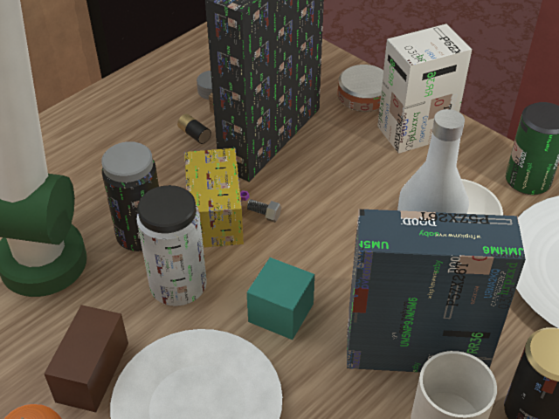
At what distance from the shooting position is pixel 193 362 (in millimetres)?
967

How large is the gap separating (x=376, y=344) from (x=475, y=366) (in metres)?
0.113

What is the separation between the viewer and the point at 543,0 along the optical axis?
1776 mm

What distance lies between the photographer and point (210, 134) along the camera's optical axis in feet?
4.084

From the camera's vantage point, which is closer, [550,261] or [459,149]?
[550,261]

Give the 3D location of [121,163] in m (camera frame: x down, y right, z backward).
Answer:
(-0.056, -0.194, -1.002)

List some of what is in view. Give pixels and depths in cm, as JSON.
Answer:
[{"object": "can", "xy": [534, 149], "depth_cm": 110.3}, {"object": "box", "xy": [430, 286], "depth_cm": 84.6}]

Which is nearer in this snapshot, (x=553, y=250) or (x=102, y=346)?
(x=102, y=346)

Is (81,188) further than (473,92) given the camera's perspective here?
No

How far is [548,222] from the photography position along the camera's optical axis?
3.652 feet

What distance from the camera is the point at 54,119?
1.286 m

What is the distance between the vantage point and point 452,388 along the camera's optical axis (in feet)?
3.051

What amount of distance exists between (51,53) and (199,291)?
1.274 meters

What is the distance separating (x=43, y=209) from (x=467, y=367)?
20.24 inches

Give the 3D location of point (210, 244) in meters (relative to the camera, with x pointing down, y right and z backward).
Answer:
(0.047, -0.092, -1.095)

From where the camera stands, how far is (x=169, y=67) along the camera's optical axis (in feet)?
4.522

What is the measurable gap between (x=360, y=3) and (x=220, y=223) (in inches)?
77.16

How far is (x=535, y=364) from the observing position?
829 mm
